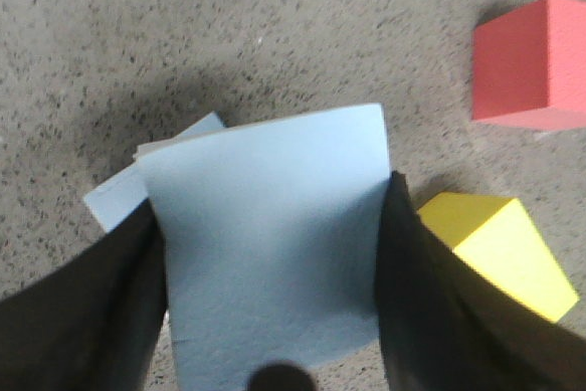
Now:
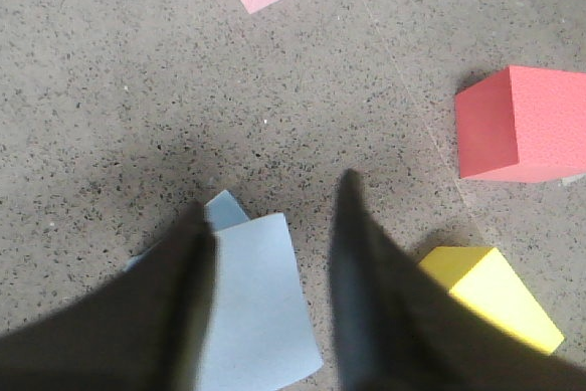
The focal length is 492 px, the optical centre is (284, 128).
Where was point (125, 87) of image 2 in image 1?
out of view
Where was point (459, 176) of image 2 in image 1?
[472, 118]
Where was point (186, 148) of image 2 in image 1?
[164, 64]
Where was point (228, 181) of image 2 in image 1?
[213, 105]
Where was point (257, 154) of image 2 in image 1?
[248, 77]
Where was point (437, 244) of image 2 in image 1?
[441, 190]
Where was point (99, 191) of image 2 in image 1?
[58, 105]
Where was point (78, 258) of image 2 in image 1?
[32, 181]
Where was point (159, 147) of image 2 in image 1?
[132, 60]
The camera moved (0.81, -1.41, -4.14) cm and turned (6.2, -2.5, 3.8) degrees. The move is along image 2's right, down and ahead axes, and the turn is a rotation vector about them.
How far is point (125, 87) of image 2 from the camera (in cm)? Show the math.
Same point in image 1: out of view, so can't triangulate
Estimated depth ≈ 30.5 cm
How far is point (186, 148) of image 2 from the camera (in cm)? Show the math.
Same point in image 1: (164, 64)
Lens distortion: small
Corrected for the turn = (164, 64) rotated by (-6.2, 2.5, -3.8) degrees = (185, 125)
Disparity in y = 125 - 148 = -23 px
Pixels from centre = 125 - 128 = -3 px
Depth = (focal length · move down - pixels from centre · move ahead) / disparity = (492 · (-1.41) - (-3) · (-4.14)) / (-23) = (-693.72 - 12.42) / (-23) = -706.14 / (-23) = 30.7 cm
